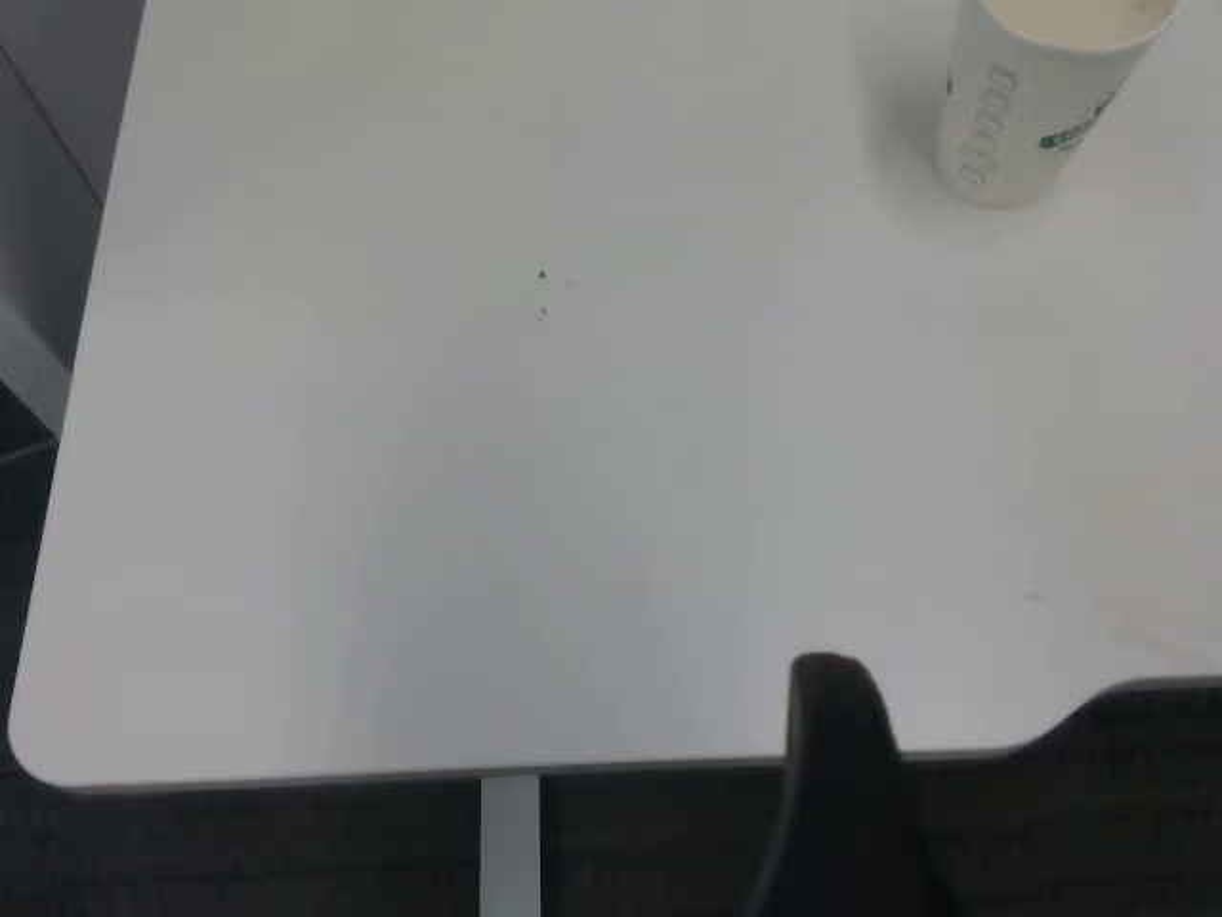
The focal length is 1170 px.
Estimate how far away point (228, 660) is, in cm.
49.4
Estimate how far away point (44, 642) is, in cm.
50.0
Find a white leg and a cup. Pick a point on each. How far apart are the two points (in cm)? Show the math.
White leg: at (510, 860), depth ~ 128.3 cm
Cup: at (1028, 90), depth ~ 48.7 cm
Offset across the image ~ 65.0 cm
Depth offset = 128.3 - 48.7 = 79.6 cm
Total distance = sqrt(offset across the image**2 + depth offset**2) = sqrt(65.0**2 + 79.6**2) = 102.8 cm
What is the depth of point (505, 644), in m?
0.492
